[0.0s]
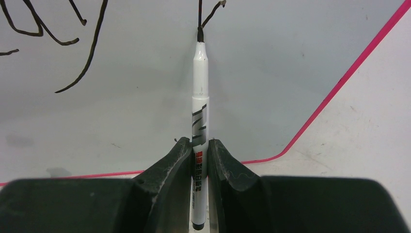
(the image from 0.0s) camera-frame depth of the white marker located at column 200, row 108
That's 4.6 in.
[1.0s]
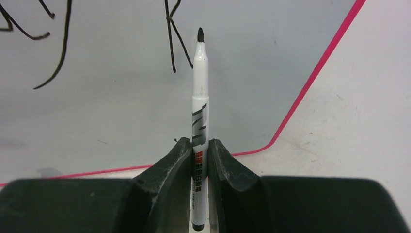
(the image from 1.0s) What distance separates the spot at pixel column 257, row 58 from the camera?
5.5 in from the camera.
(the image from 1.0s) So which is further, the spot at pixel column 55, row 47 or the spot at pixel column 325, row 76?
The spot at pixel column 325, row 76 lies farther out.
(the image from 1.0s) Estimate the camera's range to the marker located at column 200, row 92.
Around 4.6 in.
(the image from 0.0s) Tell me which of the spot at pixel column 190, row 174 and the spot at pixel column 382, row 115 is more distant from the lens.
My answer is the spot at pixel column 382, row 115.
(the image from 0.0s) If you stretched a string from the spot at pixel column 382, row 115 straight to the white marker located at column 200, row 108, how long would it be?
Best guess: 13.2 in.
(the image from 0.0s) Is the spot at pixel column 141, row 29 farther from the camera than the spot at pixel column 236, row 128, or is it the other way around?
It would be the spot at pixel column 236, row 128.
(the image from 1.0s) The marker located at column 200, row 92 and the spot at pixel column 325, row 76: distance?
approx 11.0 in
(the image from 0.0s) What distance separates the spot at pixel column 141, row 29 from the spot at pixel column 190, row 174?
It's about 3.3 in.
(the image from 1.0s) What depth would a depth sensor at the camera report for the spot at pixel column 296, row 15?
It's 4.6 in away.
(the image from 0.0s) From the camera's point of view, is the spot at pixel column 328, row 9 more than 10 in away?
no
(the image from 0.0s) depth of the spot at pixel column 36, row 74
It's about 4.6 in away.
